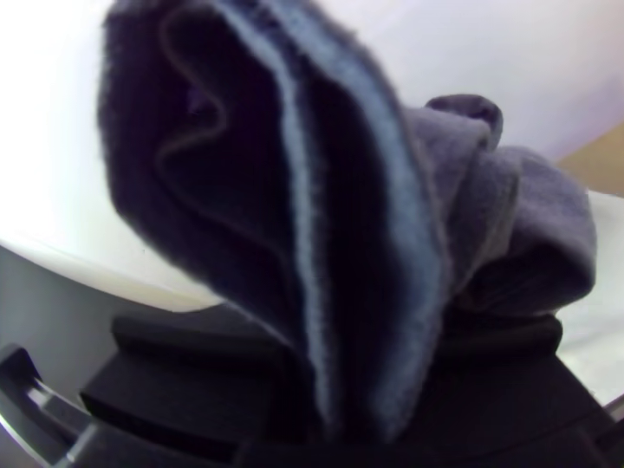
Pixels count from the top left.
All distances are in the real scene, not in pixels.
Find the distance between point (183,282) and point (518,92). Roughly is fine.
46 inches
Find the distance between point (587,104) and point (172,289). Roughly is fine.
57 inches
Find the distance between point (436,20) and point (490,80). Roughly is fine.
5 inches
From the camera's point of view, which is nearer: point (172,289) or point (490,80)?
Point (490,80)
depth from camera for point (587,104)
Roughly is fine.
12 inches
